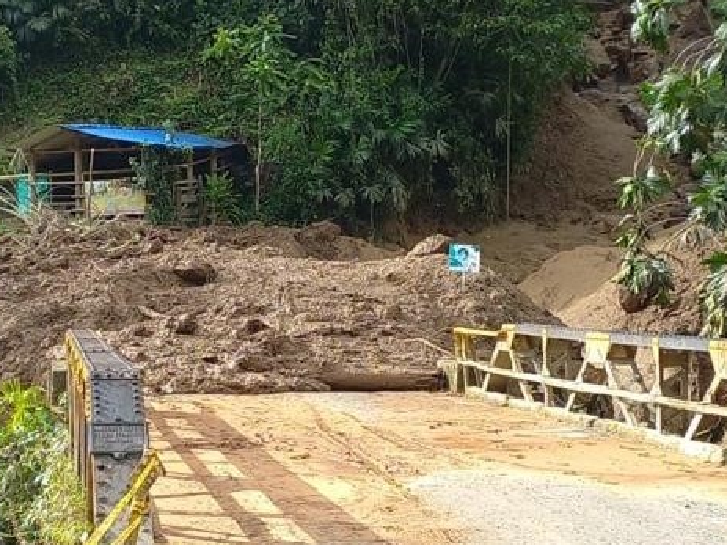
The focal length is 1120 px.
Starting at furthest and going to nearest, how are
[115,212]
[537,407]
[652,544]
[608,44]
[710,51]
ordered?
[608,44] → [115,212] → [710,51] → [537,407] → [652,544]

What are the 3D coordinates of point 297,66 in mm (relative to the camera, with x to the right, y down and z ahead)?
(-1435, -4479, 24242)

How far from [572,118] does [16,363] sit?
20.9m

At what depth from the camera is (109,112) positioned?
26.0 metres

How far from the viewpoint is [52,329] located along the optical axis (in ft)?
45.6

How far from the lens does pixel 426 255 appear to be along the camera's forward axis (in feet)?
57.7

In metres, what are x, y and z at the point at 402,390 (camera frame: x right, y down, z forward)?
(0.46, 1.38, 13.16)

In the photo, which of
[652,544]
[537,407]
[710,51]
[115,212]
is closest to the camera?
[652,544]

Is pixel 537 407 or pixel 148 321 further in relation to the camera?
pixel 148 321

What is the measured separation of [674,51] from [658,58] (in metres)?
0.59

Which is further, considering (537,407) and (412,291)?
(412,291)

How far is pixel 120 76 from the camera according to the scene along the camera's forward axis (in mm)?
26686

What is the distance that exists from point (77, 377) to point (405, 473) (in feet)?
8.11

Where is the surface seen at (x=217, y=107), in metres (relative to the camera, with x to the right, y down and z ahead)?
(-3.28, -3.70, 24.90)

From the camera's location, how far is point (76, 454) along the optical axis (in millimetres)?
6237

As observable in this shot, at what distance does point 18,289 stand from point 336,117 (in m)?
9.59

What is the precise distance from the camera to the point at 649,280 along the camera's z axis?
13.1 meters

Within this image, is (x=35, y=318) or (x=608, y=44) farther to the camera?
(x=608, y=44)

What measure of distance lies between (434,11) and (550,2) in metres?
2.47

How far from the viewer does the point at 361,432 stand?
960 centimetres

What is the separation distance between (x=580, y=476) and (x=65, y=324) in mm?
8252

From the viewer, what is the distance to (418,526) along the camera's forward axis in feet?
20.3

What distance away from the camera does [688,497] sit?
712cm
